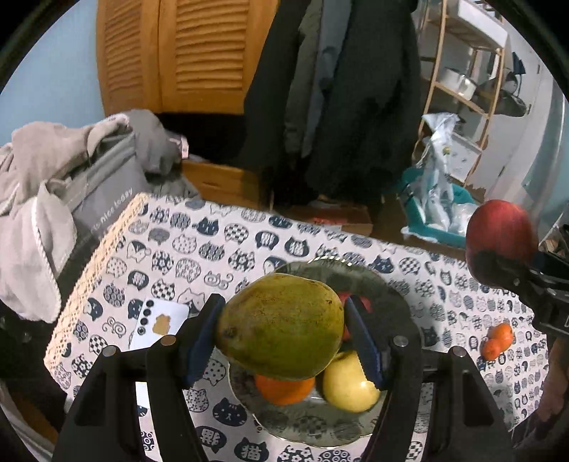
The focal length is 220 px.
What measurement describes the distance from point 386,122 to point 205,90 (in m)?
0.53

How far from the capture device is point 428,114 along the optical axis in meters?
0.36

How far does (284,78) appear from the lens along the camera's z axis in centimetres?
40.6

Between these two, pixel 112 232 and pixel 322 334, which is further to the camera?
pixel 112 232

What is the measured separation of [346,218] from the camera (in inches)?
29.62

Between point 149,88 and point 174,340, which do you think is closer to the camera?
point 174,340

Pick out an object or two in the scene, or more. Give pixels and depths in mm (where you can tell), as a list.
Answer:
- yellow apple (347, 384): 181 mm
- green mango (281, 325): 83 mm
- red apple (501, 238)
- partly hidden red fruit (345, 298)
- cat-print cloth (213, 245): 339 mm
- white card (160, 325): 245 mm

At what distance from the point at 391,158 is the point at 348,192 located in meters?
0.22

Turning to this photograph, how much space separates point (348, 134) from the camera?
0.44 meters

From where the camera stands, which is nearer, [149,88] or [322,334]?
[322,334]

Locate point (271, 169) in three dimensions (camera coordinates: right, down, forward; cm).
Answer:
(-4.4, -25.8, 77.3)

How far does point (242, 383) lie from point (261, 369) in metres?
0.18

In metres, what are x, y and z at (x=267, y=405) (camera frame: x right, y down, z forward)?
(-0.019, 0.196, 0.203)

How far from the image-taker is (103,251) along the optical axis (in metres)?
0.28

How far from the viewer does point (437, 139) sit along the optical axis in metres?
0.39

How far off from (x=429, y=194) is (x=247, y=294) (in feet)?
2.00

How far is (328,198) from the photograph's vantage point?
824 millimetres

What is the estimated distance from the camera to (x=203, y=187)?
0.81 m
